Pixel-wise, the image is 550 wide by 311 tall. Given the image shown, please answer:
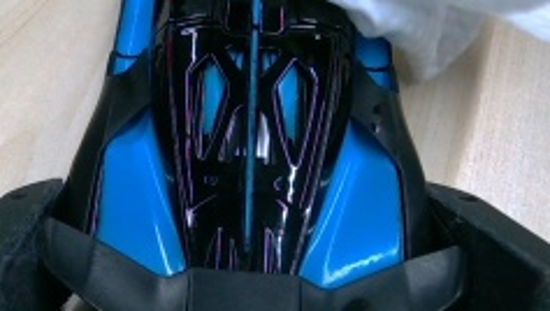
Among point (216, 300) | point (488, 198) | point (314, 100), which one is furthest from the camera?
point (488, 198)

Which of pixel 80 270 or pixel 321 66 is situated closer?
pixel 80 270

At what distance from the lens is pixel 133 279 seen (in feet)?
0.219

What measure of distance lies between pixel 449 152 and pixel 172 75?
0.077 metres

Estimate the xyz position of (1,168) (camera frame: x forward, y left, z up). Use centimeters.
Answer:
(11.8, 6.9, -0.3)

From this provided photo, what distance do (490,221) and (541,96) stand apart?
0.080m

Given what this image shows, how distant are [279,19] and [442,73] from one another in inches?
2.77

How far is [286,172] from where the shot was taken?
81 millimetres

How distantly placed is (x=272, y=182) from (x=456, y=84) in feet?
0.275

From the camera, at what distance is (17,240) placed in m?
0.066

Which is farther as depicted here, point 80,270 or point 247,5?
point 247,5

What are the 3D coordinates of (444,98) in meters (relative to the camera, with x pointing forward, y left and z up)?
(0.142, -0.044, 0.015)

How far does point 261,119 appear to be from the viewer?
0.084m

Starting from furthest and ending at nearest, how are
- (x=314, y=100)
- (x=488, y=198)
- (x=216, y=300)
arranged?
1. (x=488, y=198)
2. (x=314, y=100)
3. (x=216, y=300)

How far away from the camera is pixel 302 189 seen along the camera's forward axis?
0.266 ft

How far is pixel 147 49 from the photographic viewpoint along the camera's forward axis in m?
0.094

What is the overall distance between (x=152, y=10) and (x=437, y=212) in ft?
0.211

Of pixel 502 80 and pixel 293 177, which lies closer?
pixel 293 177

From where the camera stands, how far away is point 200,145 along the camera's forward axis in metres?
0.083

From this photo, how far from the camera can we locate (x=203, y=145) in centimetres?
8.2

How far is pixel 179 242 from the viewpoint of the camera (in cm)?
7.6

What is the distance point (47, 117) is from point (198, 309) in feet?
0.279

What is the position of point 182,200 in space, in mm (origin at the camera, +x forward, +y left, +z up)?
(79, 15, -7)
